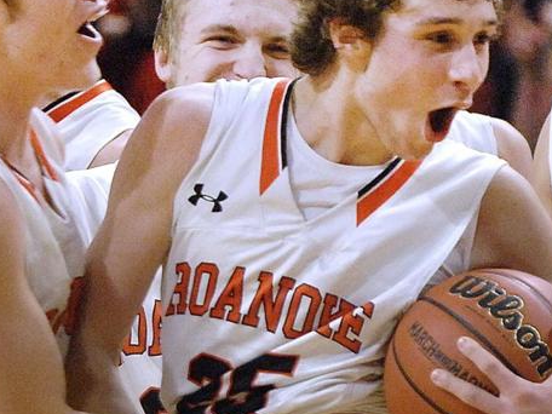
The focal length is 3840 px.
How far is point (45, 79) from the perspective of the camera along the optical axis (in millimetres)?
6825

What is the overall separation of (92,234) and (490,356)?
1.13 m

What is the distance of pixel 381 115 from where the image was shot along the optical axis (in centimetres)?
698

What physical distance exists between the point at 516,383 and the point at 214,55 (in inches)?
134

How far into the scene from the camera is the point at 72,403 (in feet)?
21.9

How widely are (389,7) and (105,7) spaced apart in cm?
57

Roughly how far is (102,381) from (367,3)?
84cm

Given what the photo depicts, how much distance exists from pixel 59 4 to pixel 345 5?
0.56 m

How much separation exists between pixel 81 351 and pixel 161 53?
140 inches

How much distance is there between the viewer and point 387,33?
22.6 feet

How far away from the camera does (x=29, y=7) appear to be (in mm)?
6730

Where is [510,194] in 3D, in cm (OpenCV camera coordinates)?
(44, -2, 714)

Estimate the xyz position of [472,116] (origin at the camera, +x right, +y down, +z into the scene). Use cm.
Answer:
(50, -23, 970)

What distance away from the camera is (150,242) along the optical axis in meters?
7.03

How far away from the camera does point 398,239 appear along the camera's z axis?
23.0ft

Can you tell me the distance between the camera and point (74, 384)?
6.71 meters

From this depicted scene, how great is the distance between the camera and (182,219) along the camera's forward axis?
7.09 metres

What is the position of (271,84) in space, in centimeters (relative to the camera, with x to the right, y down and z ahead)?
(-1, -24, 736)
